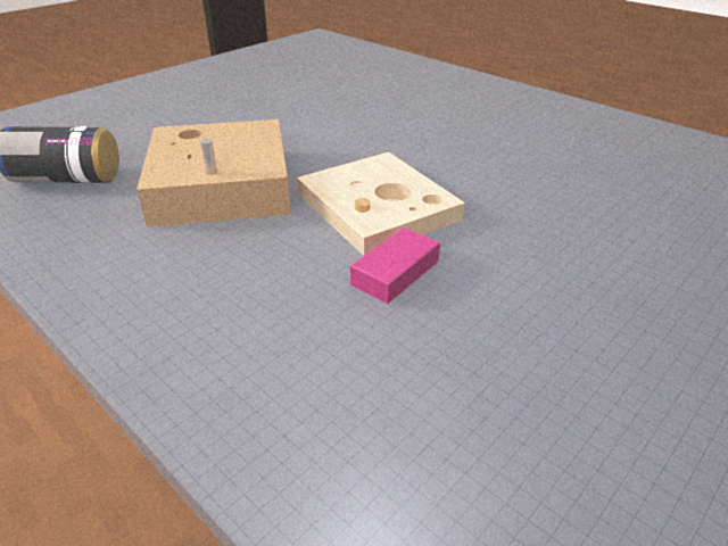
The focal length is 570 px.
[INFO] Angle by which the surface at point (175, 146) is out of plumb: 90°
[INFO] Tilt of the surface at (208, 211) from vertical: 0°
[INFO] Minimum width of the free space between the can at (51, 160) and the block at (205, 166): 5cm
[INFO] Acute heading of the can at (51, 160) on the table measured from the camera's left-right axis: 1°
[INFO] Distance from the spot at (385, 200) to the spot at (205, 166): 20cm
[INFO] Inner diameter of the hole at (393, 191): 4cm
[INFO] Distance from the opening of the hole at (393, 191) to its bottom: 2cm
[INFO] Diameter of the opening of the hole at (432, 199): 2cm
